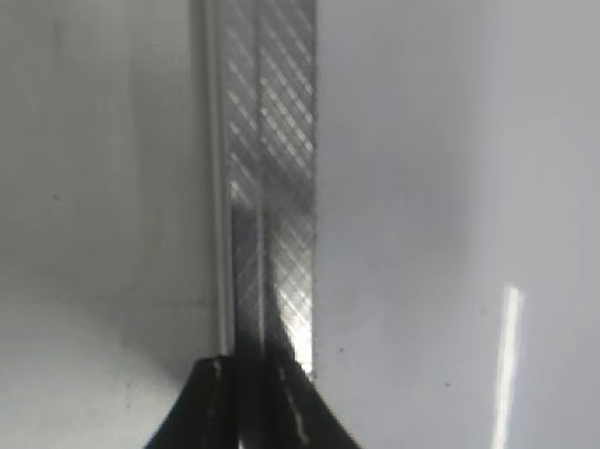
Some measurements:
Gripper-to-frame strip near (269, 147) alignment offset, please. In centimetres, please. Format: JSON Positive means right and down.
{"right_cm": 0.5, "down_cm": -5.2}
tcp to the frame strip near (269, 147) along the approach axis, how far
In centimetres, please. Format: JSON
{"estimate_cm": 0.7}
